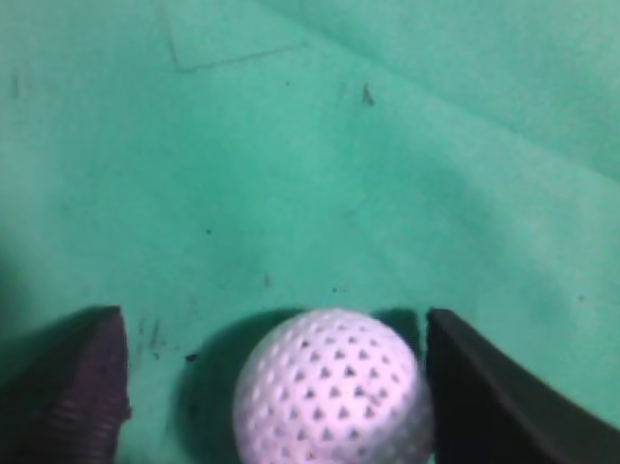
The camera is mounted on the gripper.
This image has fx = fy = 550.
distance left right from fingers to the ball seen at (333, 396)? Use mm. Reply in plain English.
Looks like 11 mm right.

